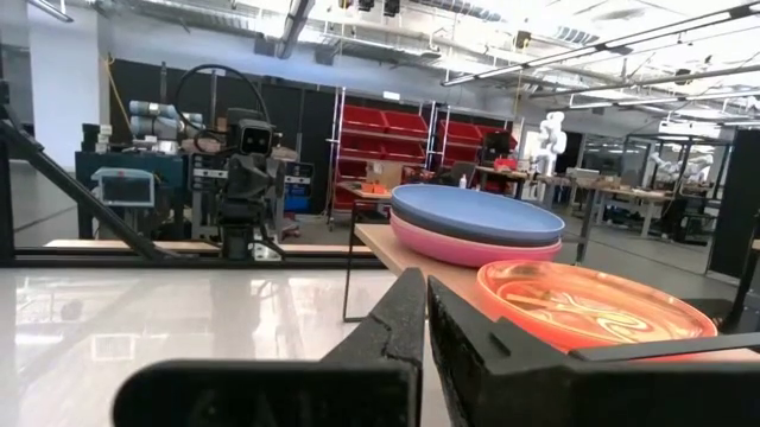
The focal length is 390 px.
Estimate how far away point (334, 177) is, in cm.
430.8
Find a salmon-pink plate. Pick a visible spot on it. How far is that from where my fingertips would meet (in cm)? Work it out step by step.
Where the fingertips would meet: at (419, 281), depth ≈ 10.9 cm
Salmon-pink plate: at (463, 253), depth ≈ 36.7 cm
Forward = object depth - fingertip depth = 36.7 - 10.9 = 25.8 cm
Right of the fingertips ≈ 6.8 cm
Down from the fingertips ≈ 1.7 cm
Total distance = sqrt(forward^2 + right^2 + down^2) = sqrt(25.8^2 + 6.8^2 + 1.7^2) = 26.7 cm
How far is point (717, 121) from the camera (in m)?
5.273
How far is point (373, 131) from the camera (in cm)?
440.6
